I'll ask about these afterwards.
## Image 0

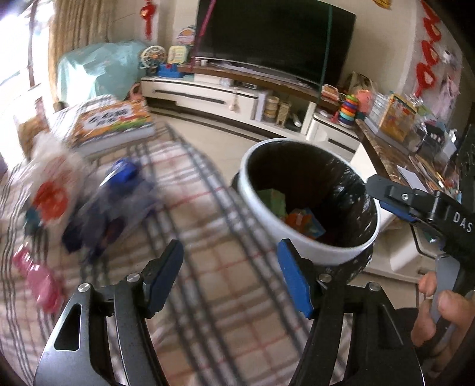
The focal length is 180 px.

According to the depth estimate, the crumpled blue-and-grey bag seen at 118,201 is 12 cm from the camera.
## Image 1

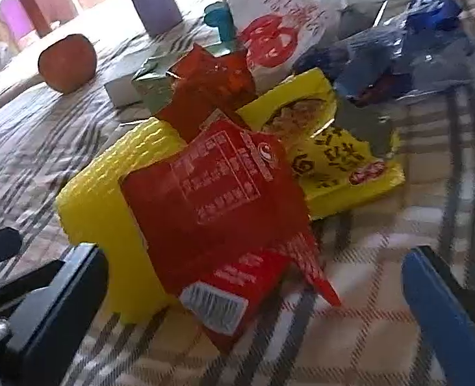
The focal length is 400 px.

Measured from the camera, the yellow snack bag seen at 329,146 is 16 cm away.
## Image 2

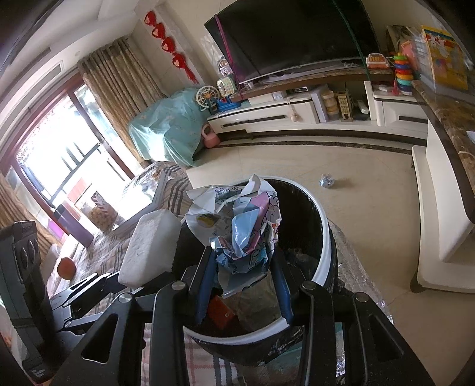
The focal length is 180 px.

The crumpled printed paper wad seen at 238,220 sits 11 cm from the camera.
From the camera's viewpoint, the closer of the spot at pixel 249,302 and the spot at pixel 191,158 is the spot at pixel 249,302.
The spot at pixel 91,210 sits 45 cm from the camera.
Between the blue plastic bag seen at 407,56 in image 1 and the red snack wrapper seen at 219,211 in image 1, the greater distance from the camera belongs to the blue plastic bag.
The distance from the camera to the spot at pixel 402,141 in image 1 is 20 cm.
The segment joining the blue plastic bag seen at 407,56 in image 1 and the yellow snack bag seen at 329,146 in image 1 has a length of 7 cm.
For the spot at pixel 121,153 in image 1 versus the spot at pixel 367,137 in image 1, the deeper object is the spot at pixel 121,153 in image 1.
